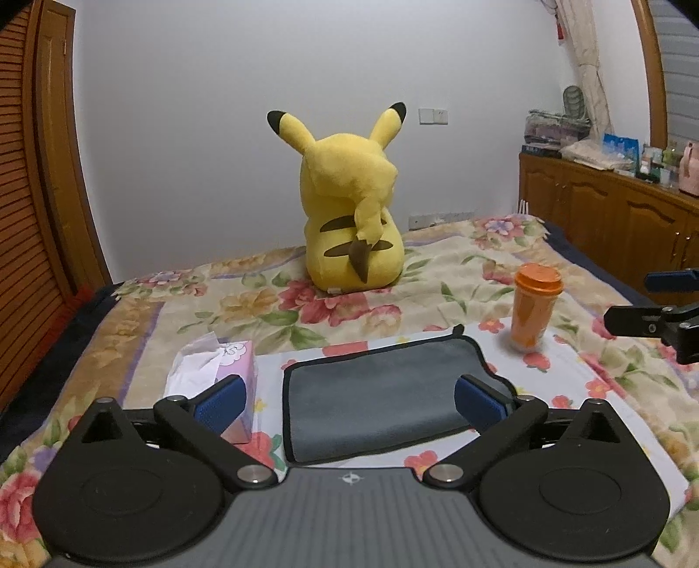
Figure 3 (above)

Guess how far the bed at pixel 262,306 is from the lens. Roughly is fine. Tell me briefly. Depth: 732 mm.
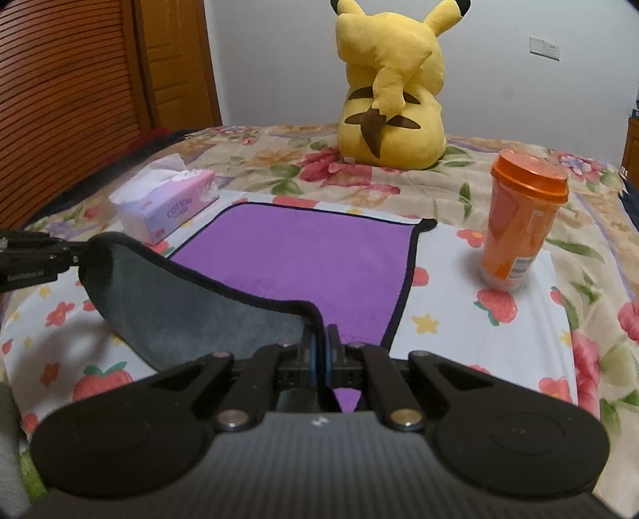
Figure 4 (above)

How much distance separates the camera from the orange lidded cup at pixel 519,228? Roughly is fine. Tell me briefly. Around 224 mm.
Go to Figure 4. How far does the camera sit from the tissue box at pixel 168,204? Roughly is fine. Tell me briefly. Roughly 388 mm.
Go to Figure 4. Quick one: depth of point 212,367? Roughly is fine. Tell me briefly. It's about 78 mm away.
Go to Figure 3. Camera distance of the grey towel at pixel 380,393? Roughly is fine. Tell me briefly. It's 423 mm away.
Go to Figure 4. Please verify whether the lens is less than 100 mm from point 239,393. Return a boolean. True
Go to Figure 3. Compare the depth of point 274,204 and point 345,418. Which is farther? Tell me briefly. It's point 274,204.
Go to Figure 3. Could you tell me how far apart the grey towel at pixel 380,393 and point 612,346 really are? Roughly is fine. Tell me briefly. I'd say 466 mm.
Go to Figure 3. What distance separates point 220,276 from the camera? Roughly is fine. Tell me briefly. Roughly 882 mm from the viewpoint.
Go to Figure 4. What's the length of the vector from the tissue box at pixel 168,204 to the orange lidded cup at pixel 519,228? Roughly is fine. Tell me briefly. Estimated: 440 mm.
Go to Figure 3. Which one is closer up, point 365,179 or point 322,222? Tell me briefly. Point 365,179 is the nearer one.
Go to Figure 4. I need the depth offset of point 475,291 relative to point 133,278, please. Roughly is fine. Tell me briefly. Roughly 86 mm farther from the camera.
